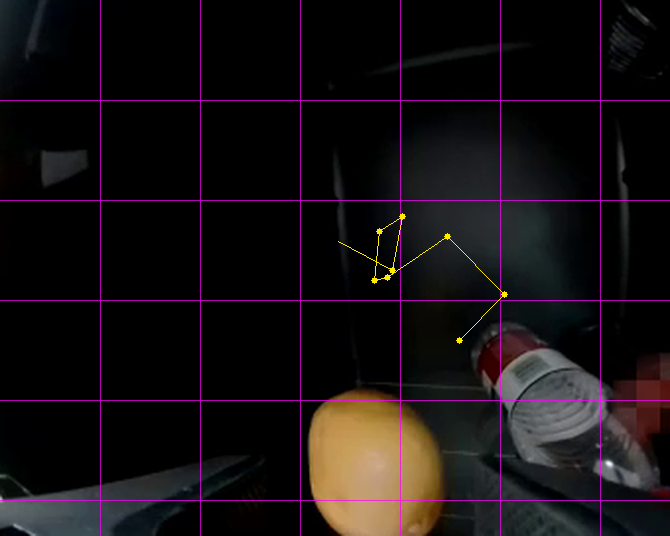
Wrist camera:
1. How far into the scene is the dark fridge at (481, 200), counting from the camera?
Maybe 0.275m.
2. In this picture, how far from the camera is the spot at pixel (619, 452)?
Roughly 0.094m.
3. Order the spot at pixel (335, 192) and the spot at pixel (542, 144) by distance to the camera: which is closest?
The closer one is the spot at pixel (542, 144).
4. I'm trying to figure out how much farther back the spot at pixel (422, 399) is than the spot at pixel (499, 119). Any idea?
It's 0.057m deeper.
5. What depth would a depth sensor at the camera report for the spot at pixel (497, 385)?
0.191m.
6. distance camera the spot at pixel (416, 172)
Maybe 0.300m.
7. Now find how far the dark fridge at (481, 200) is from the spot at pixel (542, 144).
About 0.082m, straight-line.
